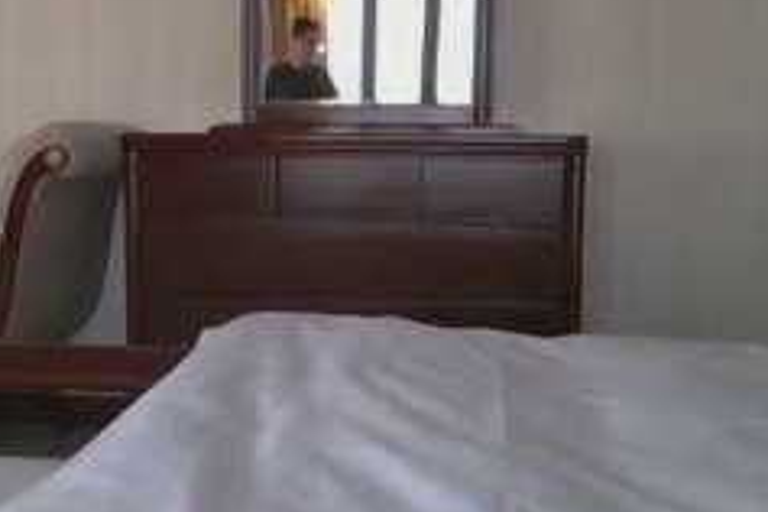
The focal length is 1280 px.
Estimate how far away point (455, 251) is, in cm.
314.0
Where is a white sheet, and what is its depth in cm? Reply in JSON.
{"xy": [348, 510], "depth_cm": 89.2}
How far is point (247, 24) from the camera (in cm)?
354.6
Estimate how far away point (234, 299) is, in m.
3.22
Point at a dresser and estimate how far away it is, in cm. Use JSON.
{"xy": [254, 218], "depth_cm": 318.9}
